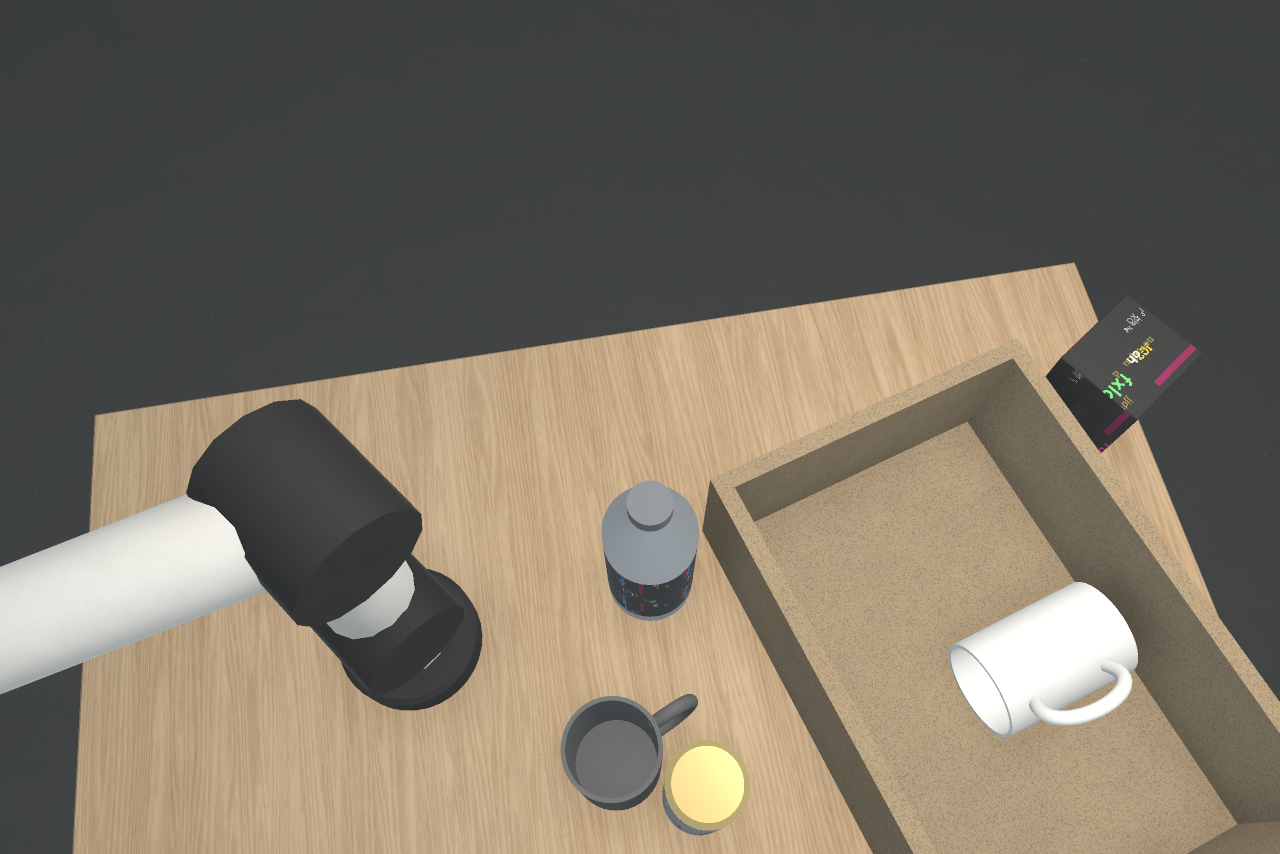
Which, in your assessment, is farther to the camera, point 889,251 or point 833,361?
point 889,251

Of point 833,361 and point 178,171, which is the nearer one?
point 833,361

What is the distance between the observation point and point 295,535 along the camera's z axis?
46.9cm

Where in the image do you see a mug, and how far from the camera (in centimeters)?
[1047,662], 69.8 centimeters

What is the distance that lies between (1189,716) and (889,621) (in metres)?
0.219

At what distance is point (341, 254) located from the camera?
1683 mm

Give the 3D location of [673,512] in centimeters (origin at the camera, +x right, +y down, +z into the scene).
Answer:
(2.2, 5.6, 65.3)

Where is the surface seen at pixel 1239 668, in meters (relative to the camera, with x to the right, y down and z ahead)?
(0.392, 0.158, 0.652)

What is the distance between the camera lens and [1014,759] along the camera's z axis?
2.436ft

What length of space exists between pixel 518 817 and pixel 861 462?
14.95 inches

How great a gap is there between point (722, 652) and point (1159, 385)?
379mm

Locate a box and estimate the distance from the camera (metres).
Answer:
(1120, 370), 0.733 metres

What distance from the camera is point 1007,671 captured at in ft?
2.284

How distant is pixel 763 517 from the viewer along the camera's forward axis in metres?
0.819

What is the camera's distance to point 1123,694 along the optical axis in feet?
2.205

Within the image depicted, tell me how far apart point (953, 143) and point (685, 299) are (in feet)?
1.880

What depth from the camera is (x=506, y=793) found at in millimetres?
739

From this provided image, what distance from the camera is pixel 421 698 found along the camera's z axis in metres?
0.735
